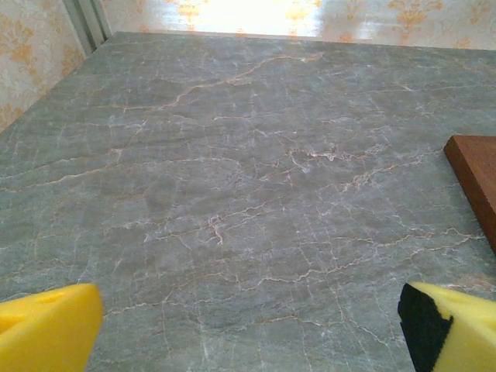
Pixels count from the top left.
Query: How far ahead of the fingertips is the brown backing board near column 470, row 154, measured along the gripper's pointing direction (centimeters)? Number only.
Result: 13.9
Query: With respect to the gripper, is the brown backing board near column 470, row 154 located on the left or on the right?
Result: right
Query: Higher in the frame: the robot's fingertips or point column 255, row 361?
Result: the robot's fingertips
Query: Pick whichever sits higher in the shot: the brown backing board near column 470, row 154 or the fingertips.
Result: the brown backing board near column 470, row 154
